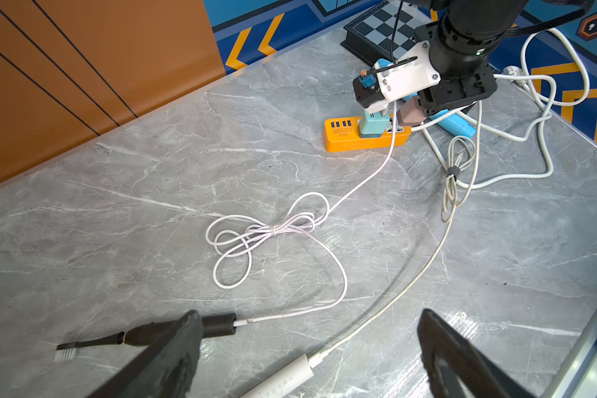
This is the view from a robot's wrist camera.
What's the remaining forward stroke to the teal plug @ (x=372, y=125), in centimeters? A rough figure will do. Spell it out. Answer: Thirty-two centimetres.
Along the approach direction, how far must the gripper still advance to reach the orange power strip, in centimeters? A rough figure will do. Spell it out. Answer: Thirty-four centimetres.
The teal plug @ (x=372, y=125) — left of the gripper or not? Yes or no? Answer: No.
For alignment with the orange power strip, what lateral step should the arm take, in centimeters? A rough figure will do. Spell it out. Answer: Right: five centimetres.
